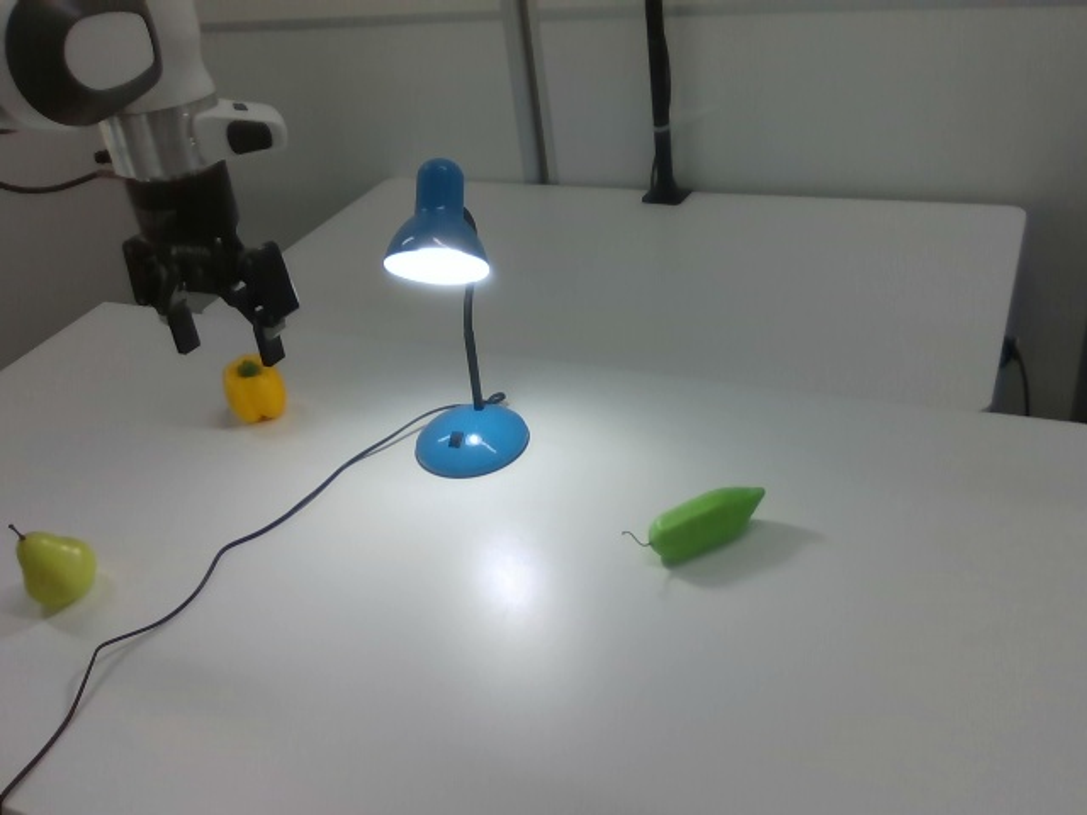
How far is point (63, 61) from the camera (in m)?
0.638
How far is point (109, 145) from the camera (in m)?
0.757
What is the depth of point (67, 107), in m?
0.656
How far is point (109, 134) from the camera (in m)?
0.749
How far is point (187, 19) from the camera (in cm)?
73.4
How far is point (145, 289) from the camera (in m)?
0.864
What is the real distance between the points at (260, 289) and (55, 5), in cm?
24.4
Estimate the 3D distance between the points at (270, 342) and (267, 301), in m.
0.042
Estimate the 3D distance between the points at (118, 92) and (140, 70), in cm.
2.2
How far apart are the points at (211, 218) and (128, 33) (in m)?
0.154
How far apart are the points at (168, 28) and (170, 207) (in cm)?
12.9
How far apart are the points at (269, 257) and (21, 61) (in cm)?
22.5
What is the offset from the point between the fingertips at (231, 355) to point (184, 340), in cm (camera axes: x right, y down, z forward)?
-4.3, -1.4, 0.8
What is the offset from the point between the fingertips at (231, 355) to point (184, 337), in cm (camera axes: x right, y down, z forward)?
-4.3, -1.6, 0.8
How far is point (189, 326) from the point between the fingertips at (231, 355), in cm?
4.9
